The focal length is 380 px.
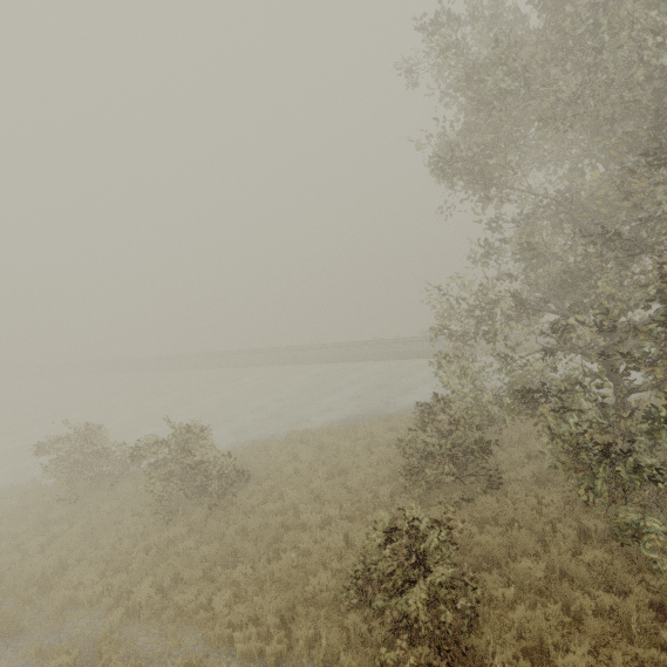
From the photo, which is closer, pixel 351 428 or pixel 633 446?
pixel 633 446

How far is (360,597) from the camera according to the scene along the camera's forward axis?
8613mm

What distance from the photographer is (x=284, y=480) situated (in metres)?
14.0

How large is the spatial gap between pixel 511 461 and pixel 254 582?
921cm

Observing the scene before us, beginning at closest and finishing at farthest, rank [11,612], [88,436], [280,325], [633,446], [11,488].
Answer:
[633,446], [11,612], [88,436], [11,488], [280,325]

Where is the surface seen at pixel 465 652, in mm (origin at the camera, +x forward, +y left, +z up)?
(6827, -2458, -5897)

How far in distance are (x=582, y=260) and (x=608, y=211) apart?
2.41 meters

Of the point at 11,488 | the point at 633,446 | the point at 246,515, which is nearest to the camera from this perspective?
the point at 633,446

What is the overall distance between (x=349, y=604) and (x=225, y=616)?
322 centimetres

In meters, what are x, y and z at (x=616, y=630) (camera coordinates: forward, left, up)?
(6.57, -5.10, -5.36)

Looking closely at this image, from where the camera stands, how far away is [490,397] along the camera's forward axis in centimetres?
1232

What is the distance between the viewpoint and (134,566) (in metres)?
10.7

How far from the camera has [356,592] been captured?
814 centimetres

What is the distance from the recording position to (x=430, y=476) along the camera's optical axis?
447 inches

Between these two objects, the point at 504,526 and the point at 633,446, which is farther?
the point at 504,526

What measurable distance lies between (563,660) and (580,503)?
18.3 feet

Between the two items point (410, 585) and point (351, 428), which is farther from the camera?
point (351, 428)

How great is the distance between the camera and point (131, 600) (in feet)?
31.1

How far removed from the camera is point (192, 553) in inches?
416

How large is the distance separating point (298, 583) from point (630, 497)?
30.6 feet

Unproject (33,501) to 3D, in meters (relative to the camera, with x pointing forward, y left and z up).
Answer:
(15.29, 11.87, -6.68)
